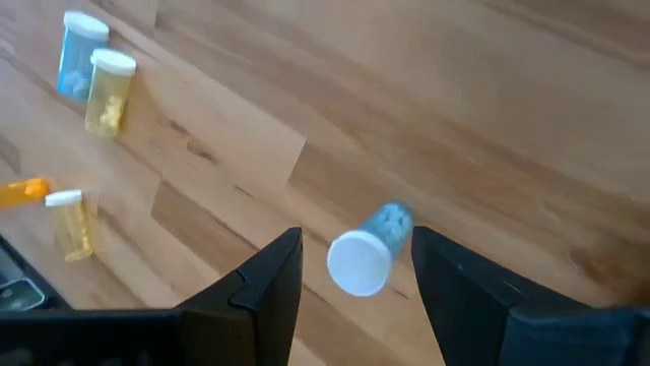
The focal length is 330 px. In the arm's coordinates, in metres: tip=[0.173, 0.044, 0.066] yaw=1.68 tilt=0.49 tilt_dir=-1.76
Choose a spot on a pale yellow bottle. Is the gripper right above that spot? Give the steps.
Pale yellow bottle: at (114, 70)
Going straight down, the gripper lands at: (419, 188)
Offset right in the picture ≈ -0.216 m
Offset up in the picture ≈ 0.069 m
Picture right, in the arm's axes = (cos(yaw), sin(yaw)) = (cos(1.68), sin(1.68)) = (-0.109, 0.994)
Picture up, in the arm's axes = (-sin(yaw), cos(yaw)) = (-0.994, -0.109)
Move = offset right × picture right + offset up × picture up = -0.216 × (-0.109, 0.994) + 0.069 × (-0.994, -0.109) = (-0.045, -0.222) m
New position = tip + move = (0.173, 0.044) + (-0.045, -0.222) = (0.128, -0.178) m
Distance to move = √((-0.045)² + (-0.222)²) = 0.227 m
Lined up (within 0.02 m)? 0.227 ≥ 0.02, so no
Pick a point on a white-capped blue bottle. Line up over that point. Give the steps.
White-capped blue bottle: at (86, 31)
Going straight down, the gripper lands at: (419, 188)
Offset right in the picture ≈ -0.240 m
Offset up in the picture ≈ 0.098 m
Picture right, in the arm's axes = (cos(yaw), sin(yaw)) = (cos(1.68), sin(1.68)) = (-0.109, 0.994)
Picture up, in the arm's axes = (-sin(yaw), cos(yaw)) = (-0.994, -0.109)
Move = offset right × picture right + offset up × picture up = -0.240 × (-0.109, 0.994) + 0.098 × (-0.994, -0.109) = (-0.071, -0.249) m
New position = tip + move = (0.173, 0.044) + (-0.071, -0.249) = (0.102, -0.205) m
Distance to move = √((-0.071)² + (-0.249)²) = 0.259 m
Lined up to begin with (within 0.02 m)? 0.259 ≥ 0.02, so no
